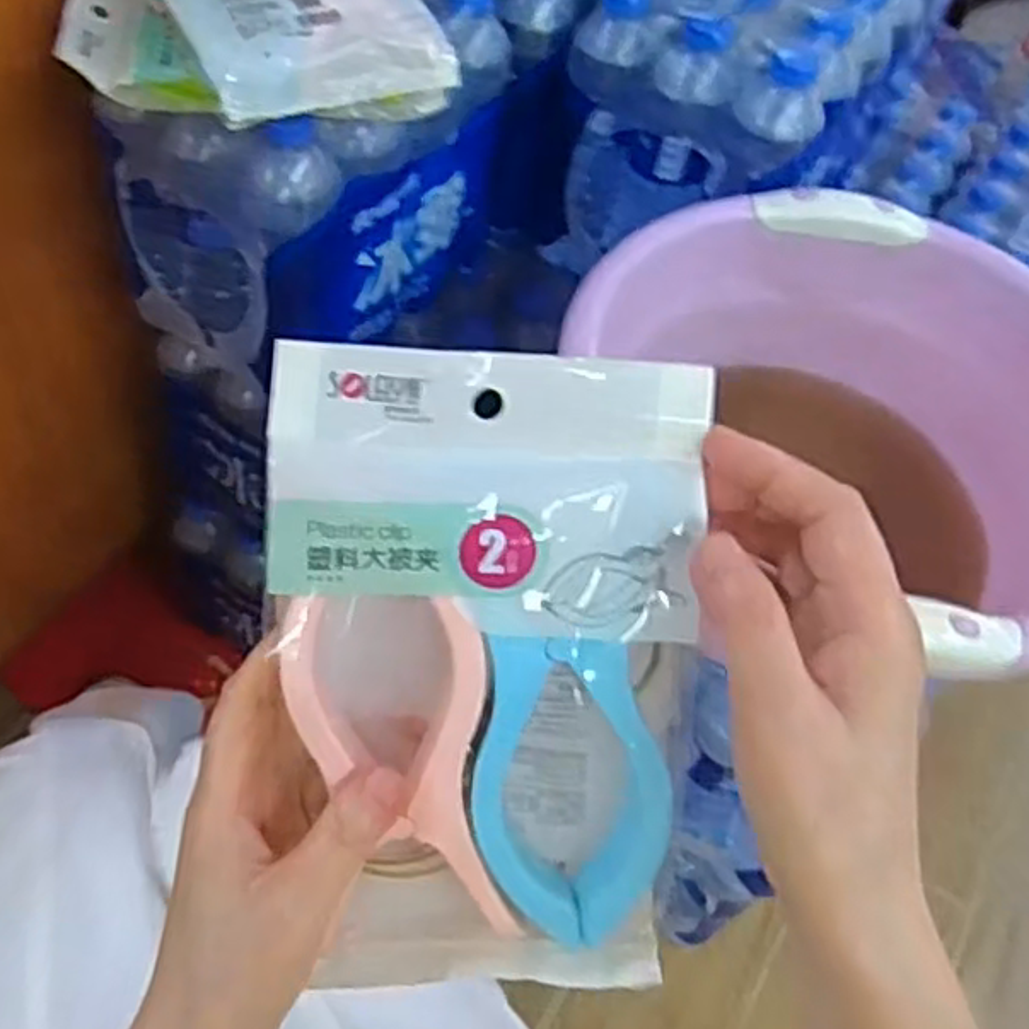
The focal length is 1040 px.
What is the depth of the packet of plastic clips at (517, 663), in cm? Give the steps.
Endpoints: (497, 353), (497, 980)
Actual size ≈ 20.5 cm
Apparent size = 980 − 353 = 627 px
Depth = focal length × actual size / apparent size = 1040 × 20.5 / 627 = 34.0 cm
